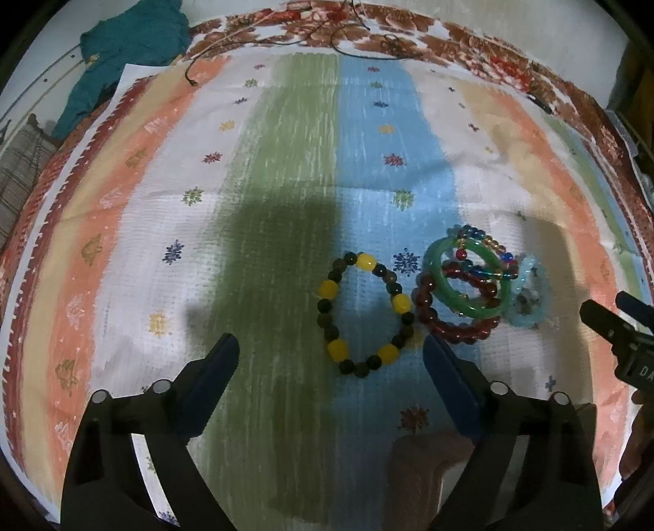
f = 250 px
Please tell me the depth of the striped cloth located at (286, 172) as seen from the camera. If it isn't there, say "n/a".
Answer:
about 22.0 cm
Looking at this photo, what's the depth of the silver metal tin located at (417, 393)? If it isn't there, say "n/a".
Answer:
n/a
